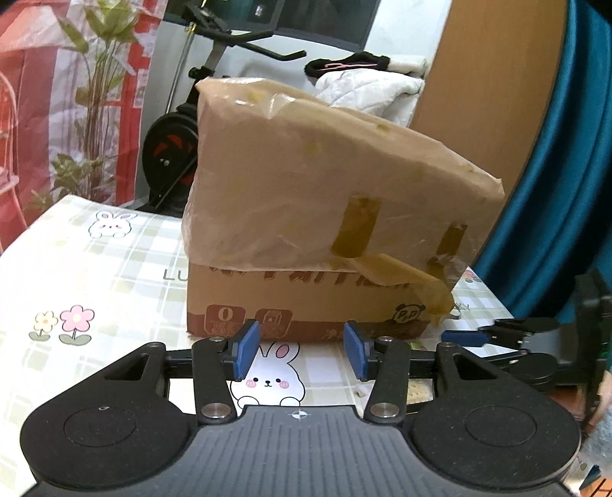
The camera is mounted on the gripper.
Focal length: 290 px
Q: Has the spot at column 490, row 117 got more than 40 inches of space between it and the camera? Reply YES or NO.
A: NO
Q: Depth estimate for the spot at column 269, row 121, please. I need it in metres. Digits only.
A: 0.161
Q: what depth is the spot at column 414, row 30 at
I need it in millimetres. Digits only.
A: 850
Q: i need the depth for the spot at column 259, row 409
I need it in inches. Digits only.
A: 2.4
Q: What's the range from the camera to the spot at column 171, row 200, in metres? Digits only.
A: 1.306
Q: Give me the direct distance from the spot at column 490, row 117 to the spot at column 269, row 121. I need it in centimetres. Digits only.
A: 64.0
